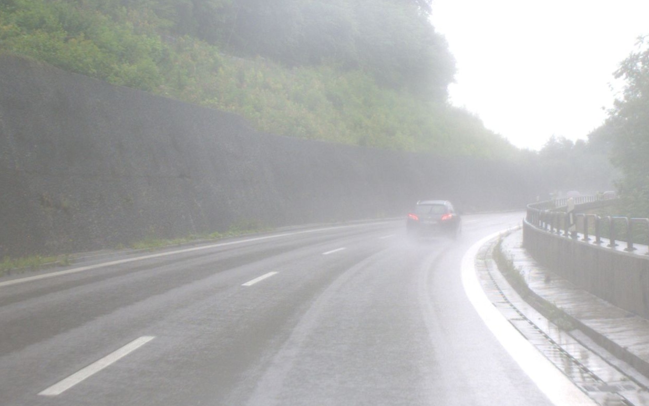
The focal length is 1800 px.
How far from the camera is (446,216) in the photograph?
6236 centimetres

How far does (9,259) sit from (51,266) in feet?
8.09

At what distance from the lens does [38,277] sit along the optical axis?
107 ft

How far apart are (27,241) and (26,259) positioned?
3.12 m

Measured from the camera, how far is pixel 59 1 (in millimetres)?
71791

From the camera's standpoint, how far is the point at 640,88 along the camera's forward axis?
4980cm

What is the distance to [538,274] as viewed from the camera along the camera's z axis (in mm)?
31530

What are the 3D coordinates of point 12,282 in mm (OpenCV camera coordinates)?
(-5249, 1338, 30436)

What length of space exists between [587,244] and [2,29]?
19.0 meters

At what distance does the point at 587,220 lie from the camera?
29.4 m

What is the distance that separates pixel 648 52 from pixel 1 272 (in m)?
18.3

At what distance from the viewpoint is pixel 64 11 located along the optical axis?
67.0m

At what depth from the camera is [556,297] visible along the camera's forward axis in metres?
26.1

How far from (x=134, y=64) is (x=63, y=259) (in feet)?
101

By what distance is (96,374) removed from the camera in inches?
614

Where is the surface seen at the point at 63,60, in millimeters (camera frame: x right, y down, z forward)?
(-6927, -3745, 47931)

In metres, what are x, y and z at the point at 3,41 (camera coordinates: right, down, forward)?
(-7.73, -3.86, 43.55)
